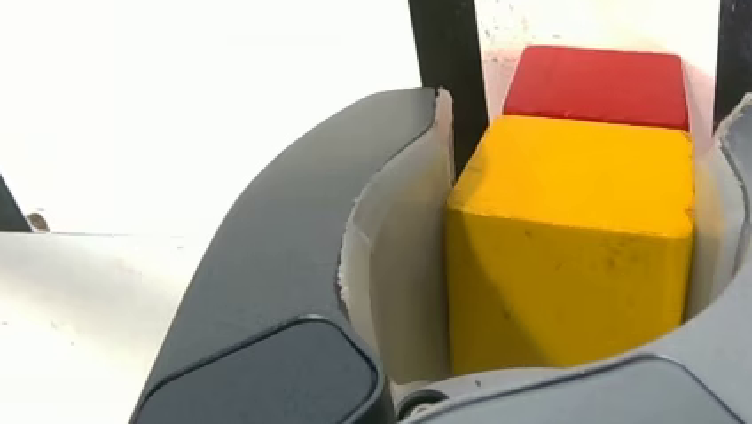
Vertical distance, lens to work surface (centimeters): 17.4
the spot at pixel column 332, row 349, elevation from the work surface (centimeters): 12.7
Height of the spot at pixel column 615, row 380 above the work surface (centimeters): 13.0
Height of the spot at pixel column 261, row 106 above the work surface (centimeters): 0.0
